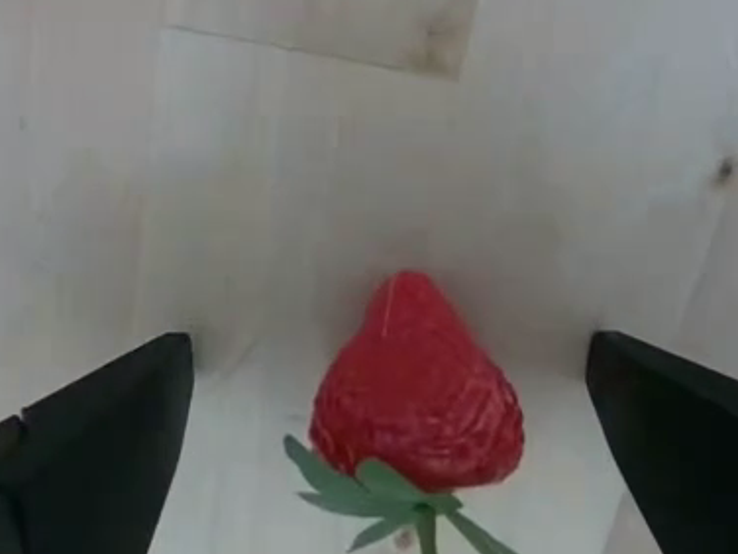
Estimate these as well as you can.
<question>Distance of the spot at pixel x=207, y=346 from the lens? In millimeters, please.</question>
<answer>That's 110 millimeters.</answer>
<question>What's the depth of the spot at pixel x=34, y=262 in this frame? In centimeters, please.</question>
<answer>10.5 centimeters, roughly.</answer>
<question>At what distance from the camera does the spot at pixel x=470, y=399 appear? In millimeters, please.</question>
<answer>It's roughly 86 millimeters from the lens.</answer>
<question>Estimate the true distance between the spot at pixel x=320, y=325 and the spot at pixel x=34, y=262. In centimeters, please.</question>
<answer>My estimate is 5.0 centimeters.</answer>
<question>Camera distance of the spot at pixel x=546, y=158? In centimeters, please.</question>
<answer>That's 10.2 centimeters.</answer>
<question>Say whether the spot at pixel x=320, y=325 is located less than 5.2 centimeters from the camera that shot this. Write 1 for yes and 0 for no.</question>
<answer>0</answer>
